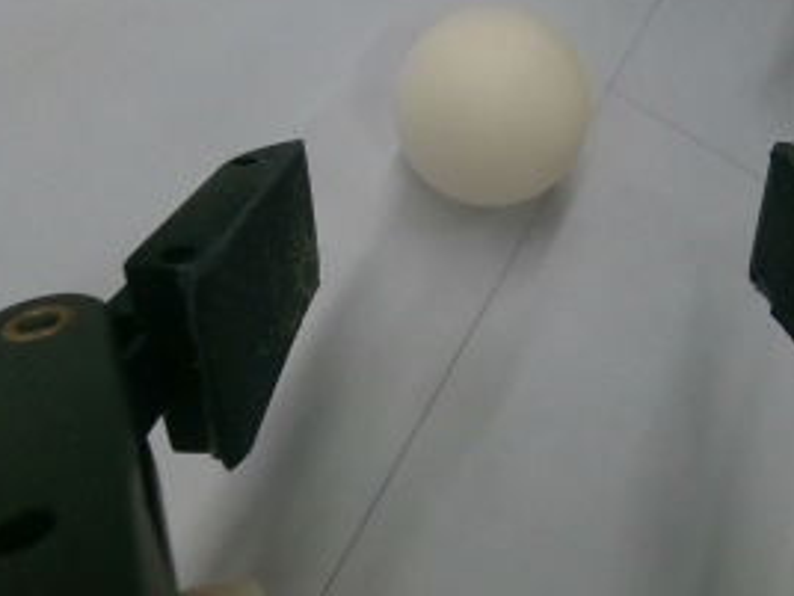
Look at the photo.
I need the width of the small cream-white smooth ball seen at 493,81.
About 38 millimeters

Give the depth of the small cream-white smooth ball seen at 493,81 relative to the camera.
About 118 millimeters

